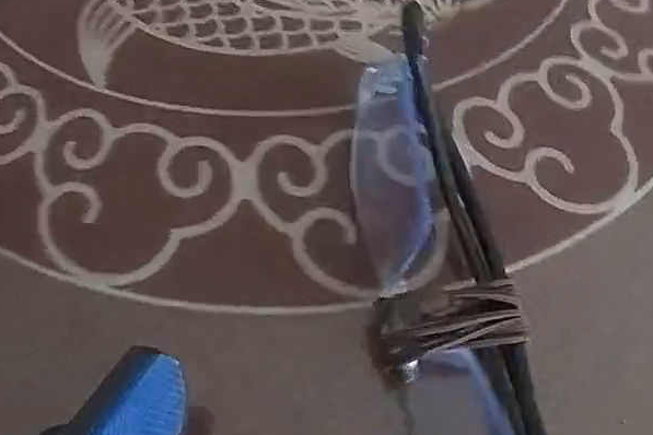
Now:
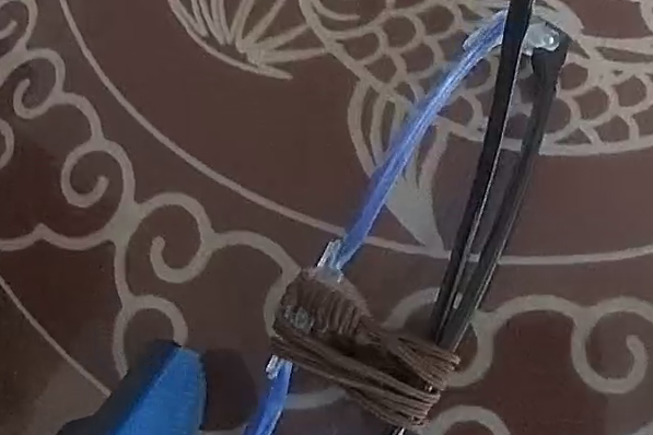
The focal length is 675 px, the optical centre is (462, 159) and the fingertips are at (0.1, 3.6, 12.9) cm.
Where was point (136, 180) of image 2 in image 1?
out of view
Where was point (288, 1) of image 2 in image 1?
out of view
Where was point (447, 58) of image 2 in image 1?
out of view
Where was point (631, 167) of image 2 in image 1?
[245, 65]
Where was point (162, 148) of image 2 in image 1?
out of view
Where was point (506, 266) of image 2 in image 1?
[140, 104]
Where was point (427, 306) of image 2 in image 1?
[80, 117]
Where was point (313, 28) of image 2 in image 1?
out of view
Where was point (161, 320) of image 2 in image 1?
out of view
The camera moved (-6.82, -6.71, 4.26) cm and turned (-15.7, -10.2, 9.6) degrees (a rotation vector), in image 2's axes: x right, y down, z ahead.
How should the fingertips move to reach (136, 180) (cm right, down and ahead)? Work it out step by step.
In image 1: out of view, so can't triangulate
Depth by eye ~ 13.0 cm
Right of the camera ~ -6.9 cm
Down from the camera ~ 0.5 cm
Offset = (right, down, depth) - fingertips = (-6.9, 0.5, 13.0) - (0.1, 3.6, 12.9) = (-7.0, -3.1, 0.1) cm
Would closing now pinch that exact spot? no
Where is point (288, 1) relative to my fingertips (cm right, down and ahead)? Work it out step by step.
In image 1: out of view, so can't triangulate
Depth by eye ~ 14.2 cm
Right of the camera ~ -3.8 cm
Down from the camera ~ -3.5 cm
Offset = (right, down, depth) - fingertips = (-3.8, -3.5, 14.2) - (0.1, 3.6, 12.9) = (-3.9, -7.1, 1.3) cm
Would closing now pinch that exact spot? no
